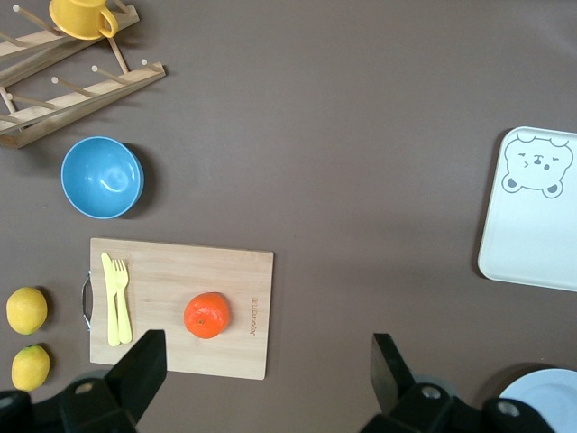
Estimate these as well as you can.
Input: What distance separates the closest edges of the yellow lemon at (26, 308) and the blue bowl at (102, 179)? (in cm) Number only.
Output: 17
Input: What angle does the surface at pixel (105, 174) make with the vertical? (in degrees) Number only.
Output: 76
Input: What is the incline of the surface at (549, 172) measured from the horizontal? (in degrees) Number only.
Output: 0
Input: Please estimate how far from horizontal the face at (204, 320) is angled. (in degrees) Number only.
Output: 7
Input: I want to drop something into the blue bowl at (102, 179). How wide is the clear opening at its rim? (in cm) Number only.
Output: 12
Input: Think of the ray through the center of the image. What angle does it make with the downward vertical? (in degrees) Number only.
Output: 6
